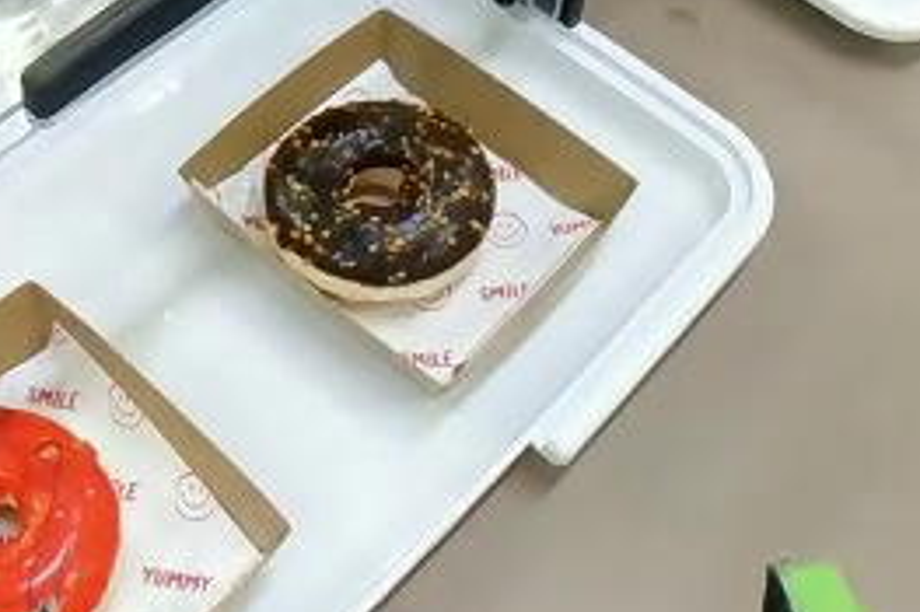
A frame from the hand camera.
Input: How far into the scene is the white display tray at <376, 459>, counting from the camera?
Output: ~47 centimetres
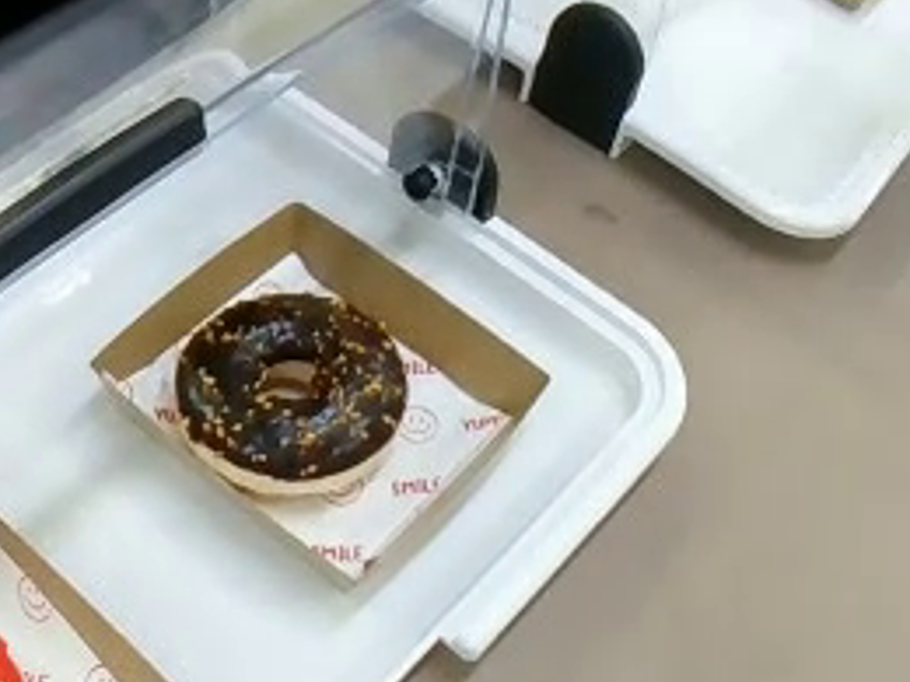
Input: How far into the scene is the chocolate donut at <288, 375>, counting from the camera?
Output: ~51 centimetres
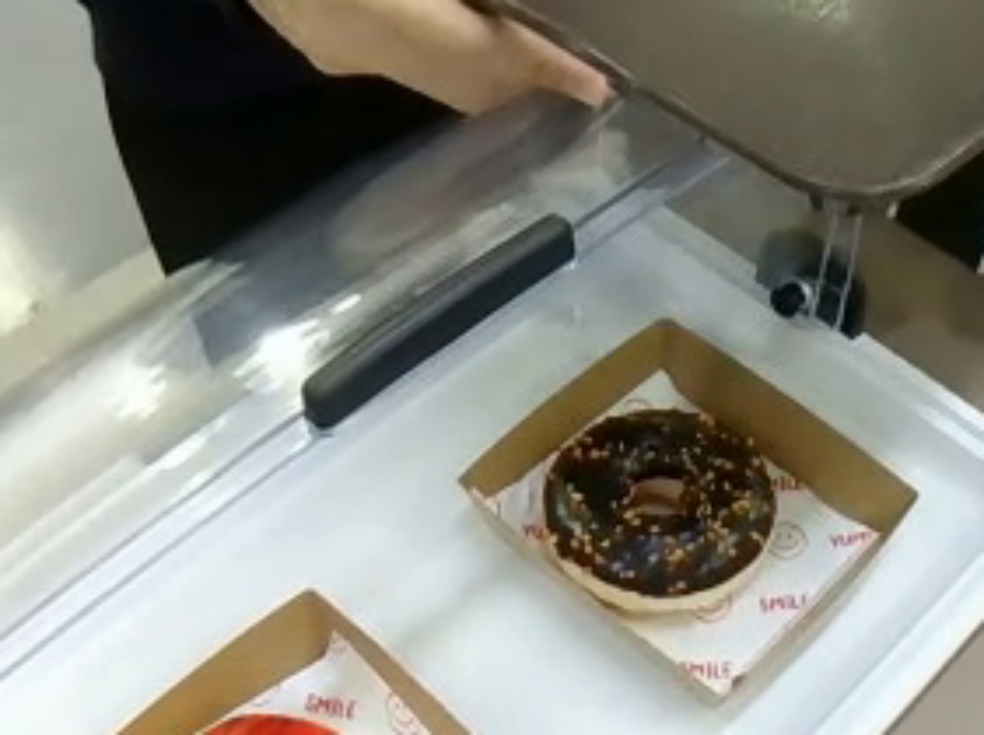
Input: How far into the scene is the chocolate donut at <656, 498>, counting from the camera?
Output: ~50 centimetres
